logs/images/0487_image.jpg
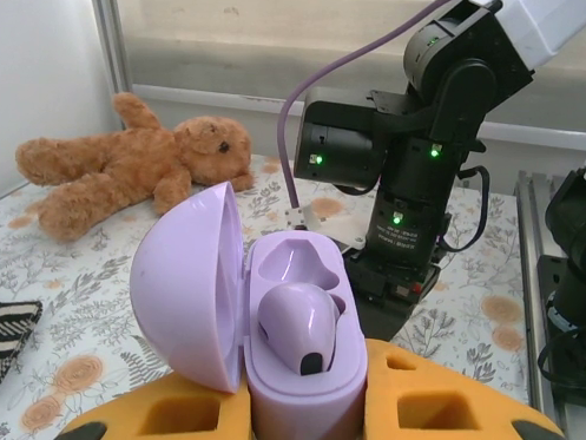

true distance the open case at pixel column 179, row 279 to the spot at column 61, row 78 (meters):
0.87
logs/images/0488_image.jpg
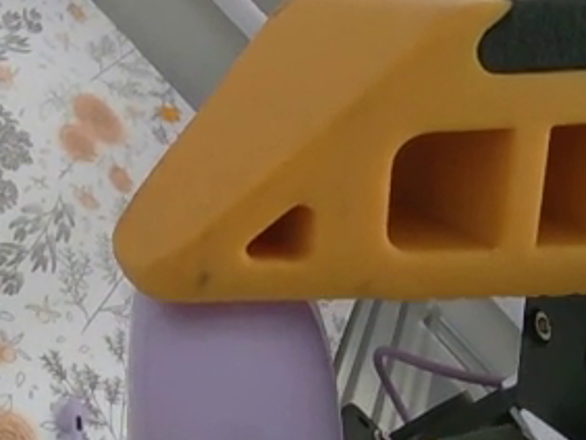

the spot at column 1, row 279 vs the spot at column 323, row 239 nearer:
spot at column 323, row 239
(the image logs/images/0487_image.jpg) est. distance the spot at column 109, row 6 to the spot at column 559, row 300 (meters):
0.83
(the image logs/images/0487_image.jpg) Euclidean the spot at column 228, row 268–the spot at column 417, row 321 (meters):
0.41
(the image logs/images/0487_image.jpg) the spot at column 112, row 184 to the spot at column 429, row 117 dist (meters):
0.45
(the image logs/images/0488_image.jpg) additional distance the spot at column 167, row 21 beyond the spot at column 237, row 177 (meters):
0.73
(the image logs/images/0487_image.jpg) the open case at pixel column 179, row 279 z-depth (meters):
0.07
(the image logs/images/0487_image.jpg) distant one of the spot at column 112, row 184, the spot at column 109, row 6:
spot at column 109, row 6
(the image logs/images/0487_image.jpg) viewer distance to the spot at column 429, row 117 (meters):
0.30
